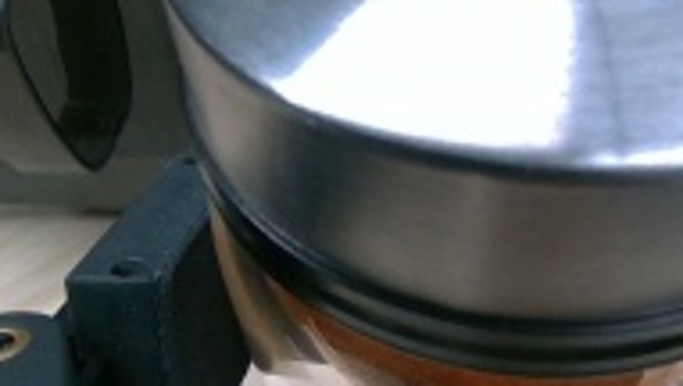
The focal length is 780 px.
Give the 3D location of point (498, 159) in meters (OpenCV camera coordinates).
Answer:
(0.009, -0.002, 0.043)

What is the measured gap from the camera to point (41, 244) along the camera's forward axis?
212mm

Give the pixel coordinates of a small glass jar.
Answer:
(527, 316)

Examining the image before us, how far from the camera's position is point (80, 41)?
0.135 meters

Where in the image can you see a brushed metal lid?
(563,62)

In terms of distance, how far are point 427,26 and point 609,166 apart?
14mm

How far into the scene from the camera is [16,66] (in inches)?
4.49

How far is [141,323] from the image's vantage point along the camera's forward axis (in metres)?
0.072

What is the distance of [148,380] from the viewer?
0.073m

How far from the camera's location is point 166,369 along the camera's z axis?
0.239 feet

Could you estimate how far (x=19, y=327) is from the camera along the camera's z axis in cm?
7.1

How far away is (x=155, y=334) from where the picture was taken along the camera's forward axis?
0.072m

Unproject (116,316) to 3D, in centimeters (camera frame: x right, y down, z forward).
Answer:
(-2.0, 1.1, 7.2)
